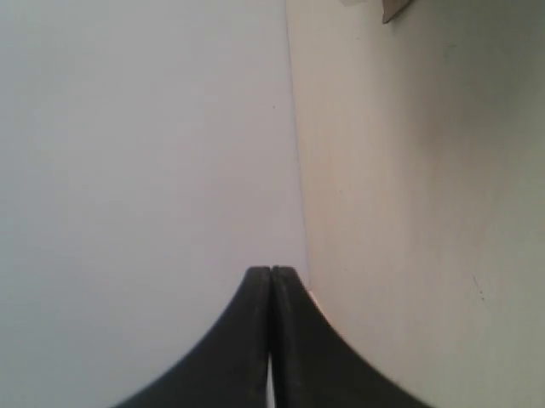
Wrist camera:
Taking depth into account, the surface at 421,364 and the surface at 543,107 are 26.8 cm apart.
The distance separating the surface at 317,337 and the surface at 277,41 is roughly 58.2 cm.
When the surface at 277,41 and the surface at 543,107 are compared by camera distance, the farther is the surface at 277,41.
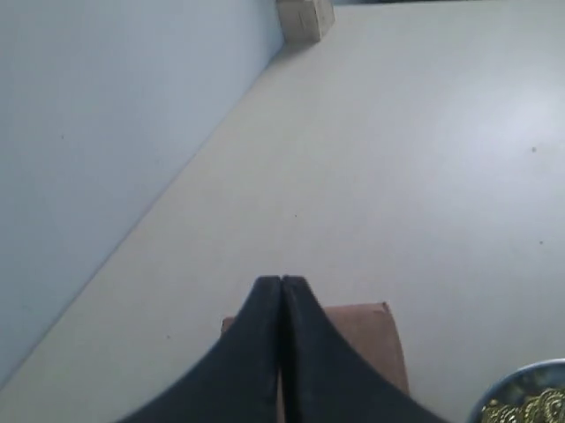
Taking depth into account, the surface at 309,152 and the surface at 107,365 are 36.9 cm apart.
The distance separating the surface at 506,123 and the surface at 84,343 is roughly 58.6 cm.
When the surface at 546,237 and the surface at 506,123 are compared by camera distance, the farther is the surface at 506,123.
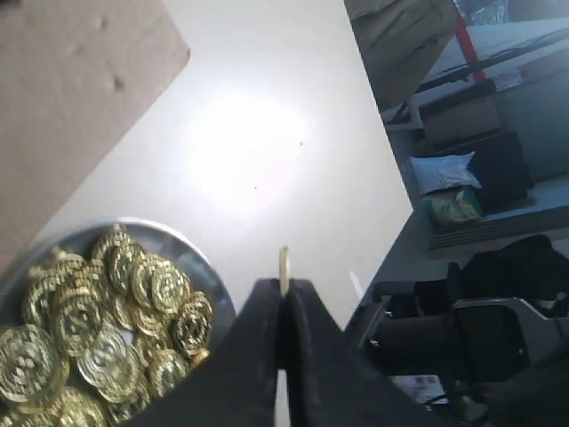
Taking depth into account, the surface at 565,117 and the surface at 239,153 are 329.0 cm apart.
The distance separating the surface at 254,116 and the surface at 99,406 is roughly 32.2 cm.
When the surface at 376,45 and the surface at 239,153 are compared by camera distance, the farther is the surface at 376,45.
